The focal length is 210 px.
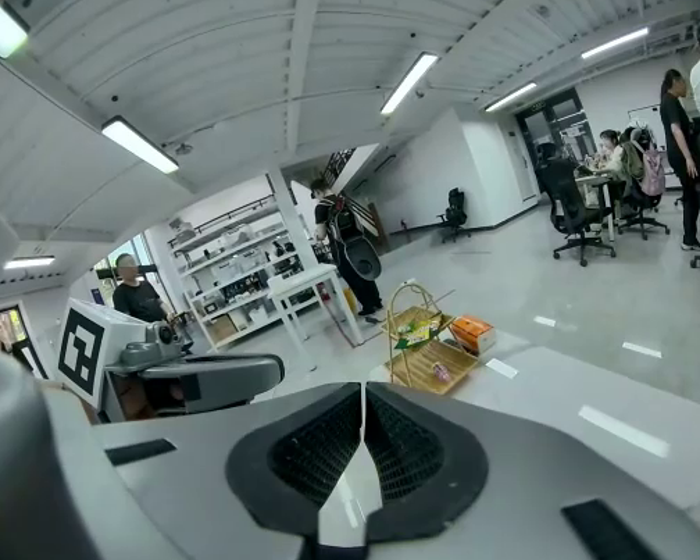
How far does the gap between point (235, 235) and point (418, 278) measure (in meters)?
2.98

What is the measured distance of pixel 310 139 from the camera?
137.13 inches

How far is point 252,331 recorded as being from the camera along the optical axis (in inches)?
130.21

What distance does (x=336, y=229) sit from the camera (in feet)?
6.36

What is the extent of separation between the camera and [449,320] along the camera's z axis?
1.760 ft

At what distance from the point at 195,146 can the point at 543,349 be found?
3920 millimetres

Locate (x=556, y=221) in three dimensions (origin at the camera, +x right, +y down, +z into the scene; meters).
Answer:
(2.019, -0.583, 1.484)

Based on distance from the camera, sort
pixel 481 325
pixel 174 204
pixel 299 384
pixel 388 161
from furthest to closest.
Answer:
pixel 388 161 > pixel 174 204 > pixel 299 384 > pixel 481 325

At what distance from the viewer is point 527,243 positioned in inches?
93.49

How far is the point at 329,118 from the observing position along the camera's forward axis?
9.869 feet

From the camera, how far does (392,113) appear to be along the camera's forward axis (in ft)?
10.93

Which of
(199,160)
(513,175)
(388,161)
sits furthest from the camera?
(388,161)

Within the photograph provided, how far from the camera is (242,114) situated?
2106 mm

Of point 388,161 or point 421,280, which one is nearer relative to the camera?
point 421,280

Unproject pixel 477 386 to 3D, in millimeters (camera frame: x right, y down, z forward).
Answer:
(371, 319, 517)

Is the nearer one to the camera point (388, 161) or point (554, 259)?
point (554, 259)

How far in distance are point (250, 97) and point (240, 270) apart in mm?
2428

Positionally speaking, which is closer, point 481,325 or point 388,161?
point 481,325

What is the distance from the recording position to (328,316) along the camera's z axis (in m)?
2.92

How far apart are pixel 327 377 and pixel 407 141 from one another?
18.898 ft

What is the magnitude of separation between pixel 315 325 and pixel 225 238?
6.846 feet

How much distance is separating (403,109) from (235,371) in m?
4.55

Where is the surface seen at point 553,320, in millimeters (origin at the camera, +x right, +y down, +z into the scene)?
(1375, 278, 1049)
